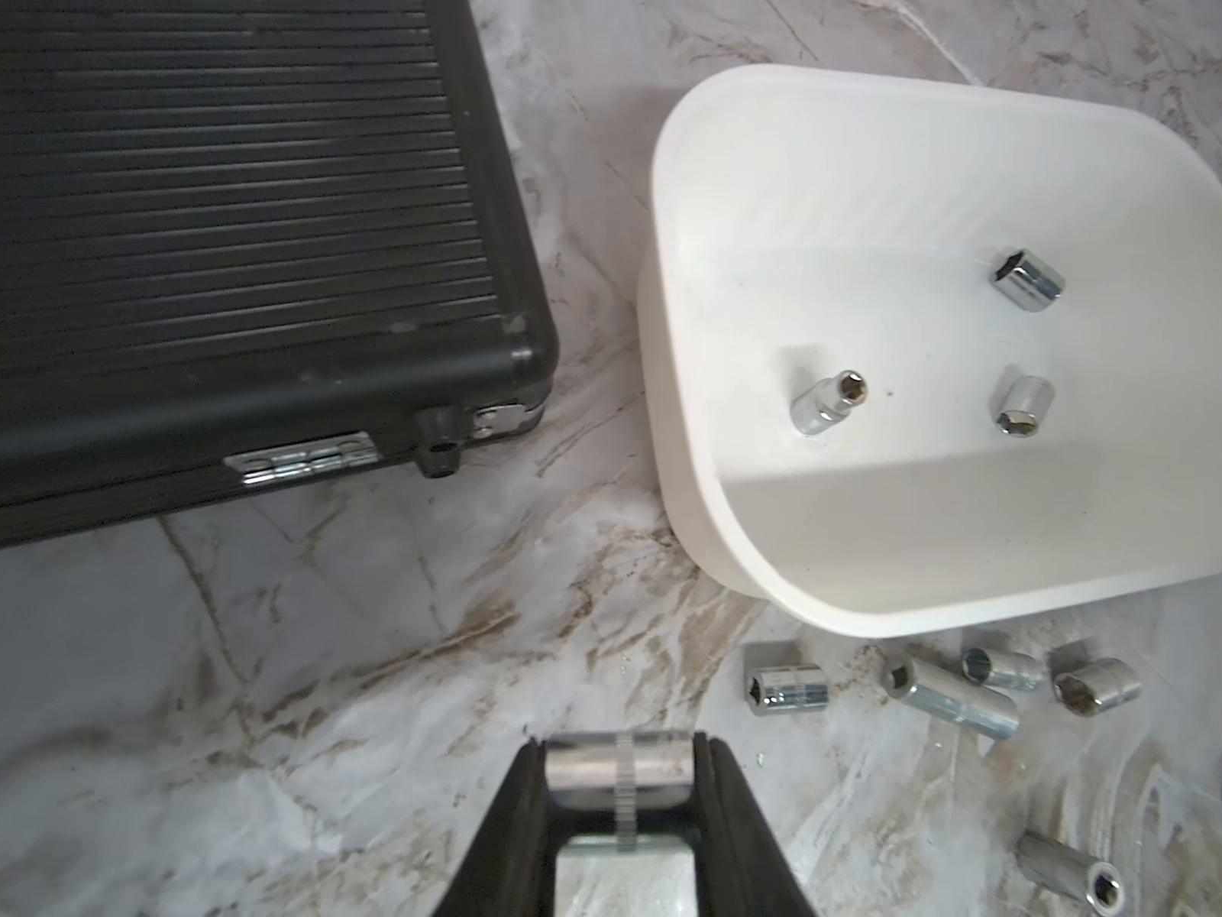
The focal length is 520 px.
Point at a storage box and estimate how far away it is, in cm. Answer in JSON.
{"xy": [930, 557], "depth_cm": 21.1}
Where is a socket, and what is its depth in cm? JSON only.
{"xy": [588, 783], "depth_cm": 8.6}
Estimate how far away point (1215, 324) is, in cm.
20.6
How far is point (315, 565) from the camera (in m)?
0.164
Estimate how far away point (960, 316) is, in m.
0.242
